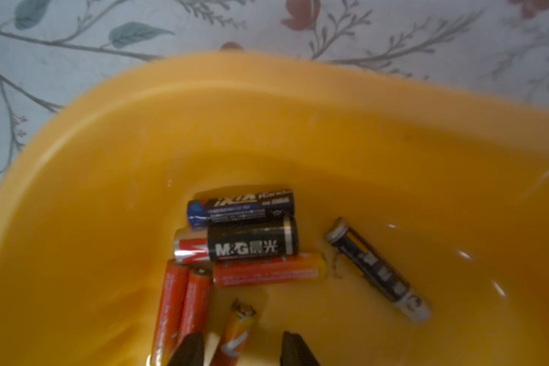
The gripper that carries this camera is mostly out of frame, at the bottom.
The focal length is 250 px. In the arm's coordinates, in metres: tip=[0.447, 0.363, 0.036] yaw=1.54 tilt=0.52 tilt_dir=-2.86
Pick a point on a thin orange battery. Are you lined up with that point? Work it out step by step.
Thin orange battery: at (228, 355)
Where the gripper would land: (245, 343)
Error right in the image ≈ -0.007 m
Error up in the image ≈ -0.005 m
Image right, in the arm's axes = (cos(yaw), sin(yaw)) = (cos(1.54), sin(1.54)) = (0.031, 1.000)
Image up, in the arm's axes = (-sin(yaw), cos(yaw)) = (-1.000, 0.031)
Move = error right * image right + error up * image up = -0.007 * (0.031, 1.000) + (-0.005) * (-1.000, 0.031) = (0.005, -0.007) m
Goal = tip + move = (0.447, 0.363) + (0.005, -0.007) = (0.452, 0.356) m
Length of the move = sqrt(0.005^2 + (-0.007)^2) = 0.009 m
Lined up (within 0.02 m)? 0.009 < 0.02, so yes
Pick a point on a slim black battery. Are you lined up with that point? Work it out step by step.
Slim black battery: at (381, 269)
Where the gripper would land: (245, 343)
Error right in the image ≈ 0.050 m
Error up in the image ≈ 0.031 m
Image right, in the arm's axes = (cos(yaw), sin(yaw)) = (cos(1.54), sin(1.54)) = (0.031, 1.000)
Image up, in the arm's axes = (-sin(yaw), cos(yaw)) = (-1.000, 0.031)
Move = error right * image right + error up * image up = 0.050 * (0.031, 1.000) + 0.031 * (-1.000, 0.031) = (-0.029, 0.051) m
Goal = tip + move = (0.447, 0.363) + (-0.029, 0.051) = (0.418, 0.414) m
Length of the move = sqrt((-0.029)^2 + 0.051^2) = 0.059 m
Lined up (within 0.02 m)? 0.059 >= 0.02, so no
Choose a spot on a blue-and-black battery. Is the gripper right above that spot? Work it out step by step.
Blue-and-black battery: at (239, 207)
Where the gripper would land: (245, 343)
Error right in the image ≈ -0.002 m
Error up in the image ≈ 0.051 m
Image right, in the arm's axes = (cos(yaw), sin(yaw)) = (cos(1.54), sin(1.54)) = (0.031, 1.000)
Image up, in the arm's axes = (-sin(yaw), cos(yaw)) = (-1.000, 0.031)
Move = error right * image right + error up * image up = -0.002 * (0.031, 1.000) + 0.051 * (-1.000, 0.031) = (-0.051, 0.000) m
Goal = tip + move = (0.447, 0.363) + (-0.051, 0.000) = (0.396, 0.363) m
Length of the move = sqrt((-0.051)^2 + 0.000^2) = 0.051 m
Lined up (within 0.02 m)? 0.051 >= 0.02, so no
